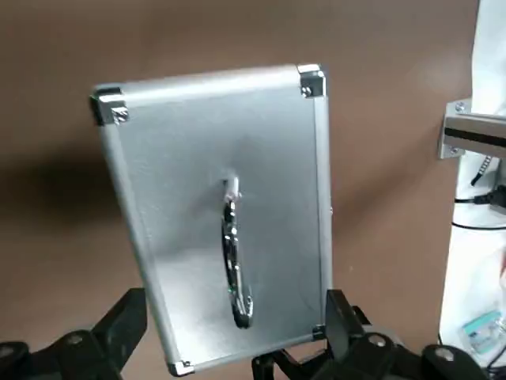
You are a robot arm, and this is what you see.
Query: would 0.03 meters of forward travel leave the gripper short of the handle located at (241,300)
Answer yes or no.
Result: yes
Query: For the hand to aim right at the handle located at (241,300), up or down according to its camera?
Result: down
